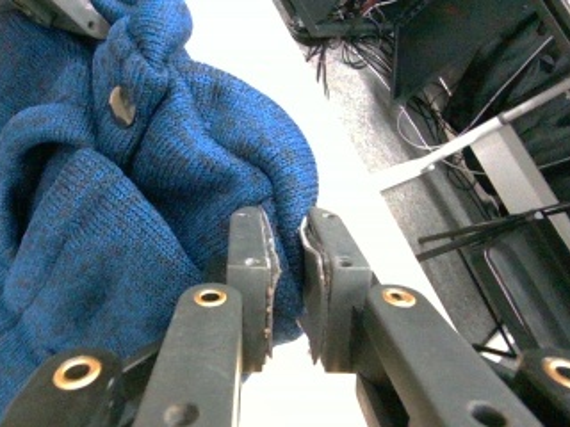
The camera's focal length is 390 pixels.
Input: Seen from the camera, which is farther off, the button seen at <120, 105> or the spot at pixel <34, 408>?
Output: button seen at <120, 105>
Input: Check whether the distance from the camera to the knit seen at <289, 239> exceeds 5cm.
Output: Yes
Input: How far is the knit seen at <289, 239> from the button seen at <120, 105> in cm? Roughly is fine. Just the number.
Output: 6
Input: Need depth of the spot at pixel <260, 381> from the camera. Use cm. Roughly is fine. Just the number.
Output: 26
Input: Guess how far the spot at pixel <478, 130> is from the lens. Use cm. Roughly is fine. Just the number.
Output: 147
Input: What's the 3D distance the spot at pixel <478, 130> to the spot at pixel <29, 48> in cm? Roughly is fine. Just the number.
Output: 158
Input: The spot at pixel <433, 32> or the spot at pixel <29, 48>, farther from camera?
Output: spot at pixel <433, 32>
